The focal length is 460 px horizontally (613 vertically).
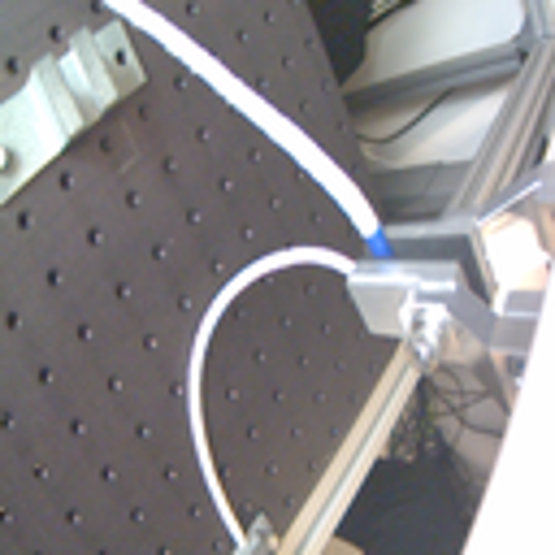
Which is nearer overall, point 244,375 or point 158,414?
point 158,414

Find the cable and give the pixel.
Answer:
[270,123]

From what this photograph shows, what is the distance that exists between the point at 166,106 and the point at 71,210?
66 mm

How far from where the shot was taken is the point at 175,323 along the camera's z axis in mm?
236

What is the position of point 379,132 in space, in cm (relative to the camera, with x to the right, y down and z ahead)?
(29.0, -29.7, 120.4)

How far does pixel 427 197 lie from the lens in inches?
30.12

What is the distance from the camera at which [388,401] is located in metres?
0.361

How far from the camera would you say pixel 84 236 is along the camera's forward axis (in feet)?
0.673

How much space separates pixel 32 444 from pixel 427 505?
532mm

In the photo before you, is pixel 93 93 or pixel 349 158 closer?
pixel 93 93

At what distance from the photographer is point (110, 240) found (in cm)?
21.3

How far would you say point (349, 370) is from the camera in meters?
0.317

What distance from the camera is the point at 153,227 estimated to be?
227 mm

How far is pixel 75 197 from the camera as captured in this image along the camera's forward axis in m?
0.202

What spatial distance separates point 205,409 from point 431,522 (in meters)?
0.438

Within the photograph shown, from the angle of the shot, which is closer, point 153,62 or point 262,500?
point 153,62

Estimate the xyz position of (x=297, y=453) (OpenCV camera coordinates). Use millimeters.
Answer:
(15, 87, 289)

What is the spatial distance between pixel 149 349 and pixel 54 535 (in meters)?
0.087
